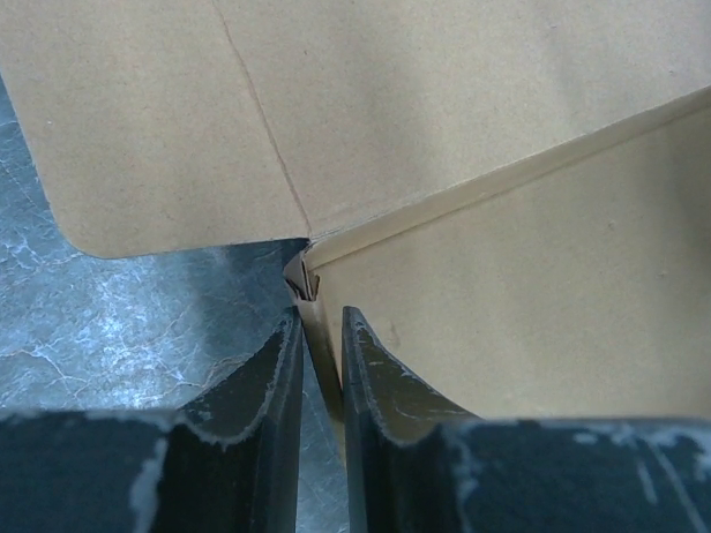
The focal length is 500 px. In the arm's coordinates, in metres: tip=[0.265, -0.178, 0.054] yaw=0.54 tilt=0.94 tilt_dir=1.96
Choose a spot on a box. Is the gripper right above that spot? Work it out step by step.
Box: pixel (481, 99)
Where the gripper would land: (299, 310)
Offset right in the picture ≈ 0.052 m
Offset up in the picture ≈ 0.070 m
Picture right, in the arm's axes = (cos(yaw), sin(yaw)) = (cos(0.54), sin(0.54)) = (0.858, 0.514)
Picture up, in the arm's axes = (-sin(yaw), cos(yaw)) = (-0.514, 0.858)
Move = offset right × picture right + offset up × picture up = 0.052 × (0.858, 0.514) + 0.070 × (-0.514, 0.858) = (0.009, 0.087) m
New position = tip + move = (0.265, -0.178) + (0.009, 0.087) = (0.274, -0.091) m
Distance to move = √(0.009² + 0.087²) = 0.087 m
Lined up (within 0.02 m)? 0.087 ≥ 0.02, so no
